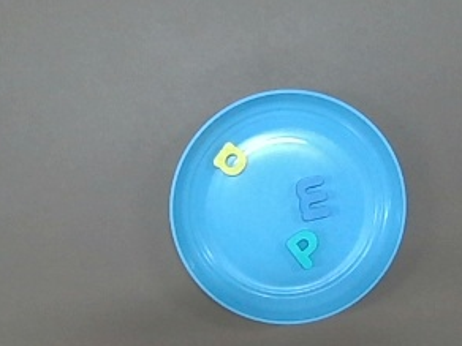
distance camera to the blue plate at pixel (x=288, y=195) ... 20.8 inches
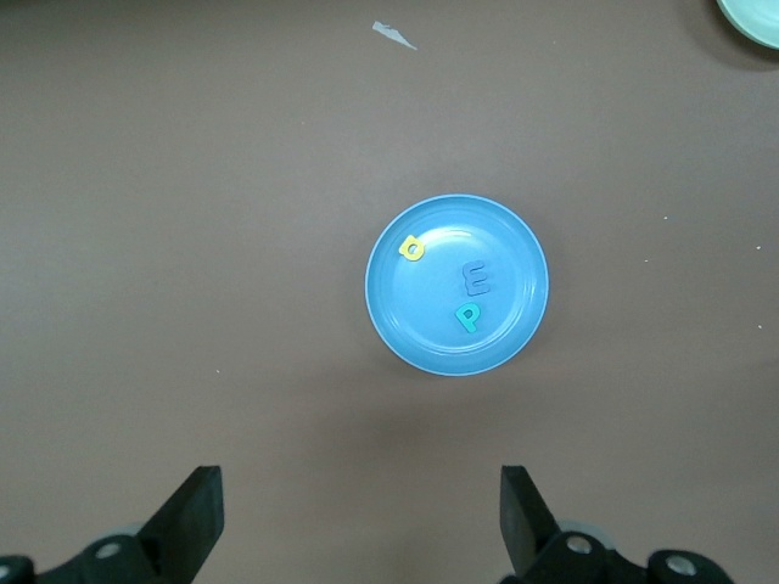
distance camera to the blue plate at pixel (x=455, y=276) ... 20.7 inches
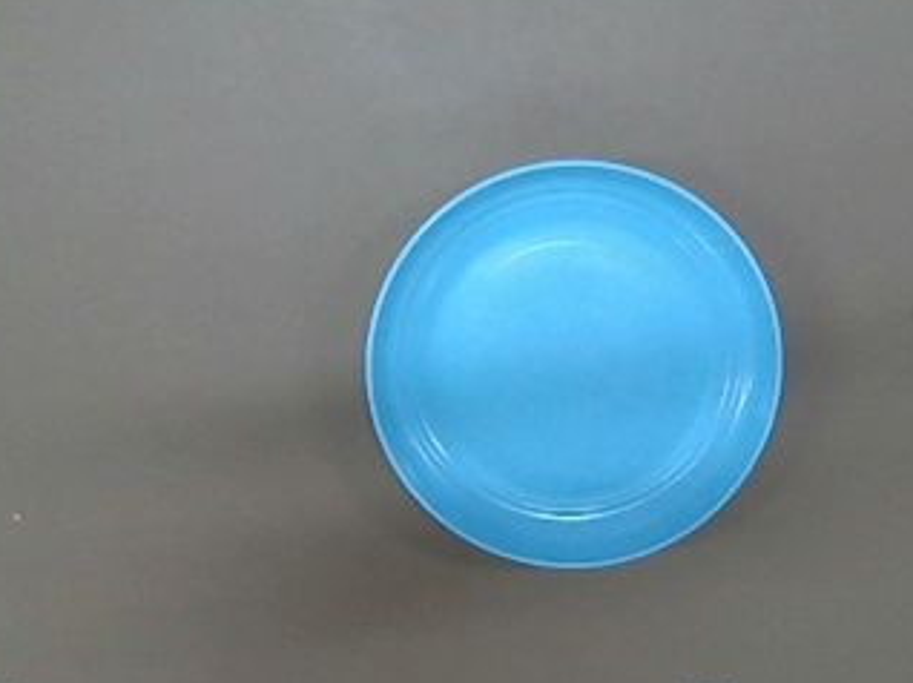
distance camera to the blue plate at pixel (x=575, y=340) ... 21.5 inches
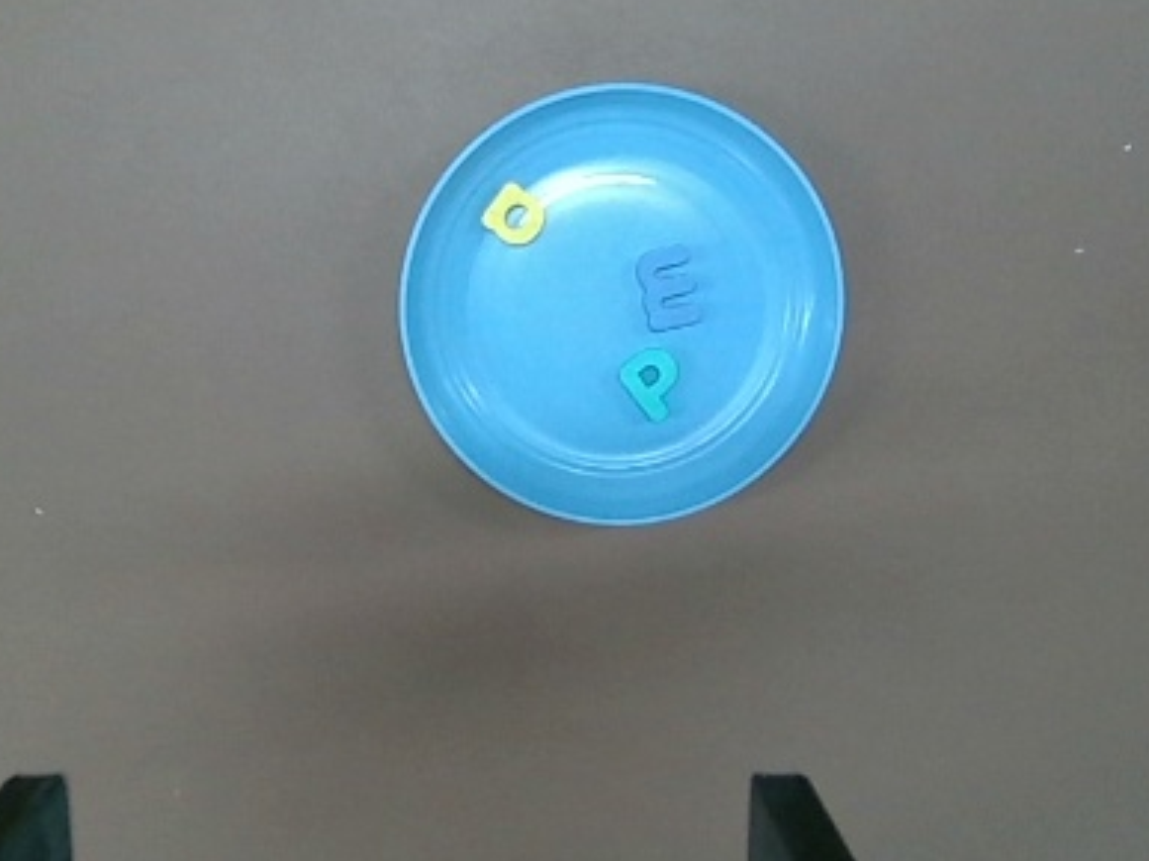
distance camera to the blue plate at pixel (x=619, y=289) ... 20.8 inches
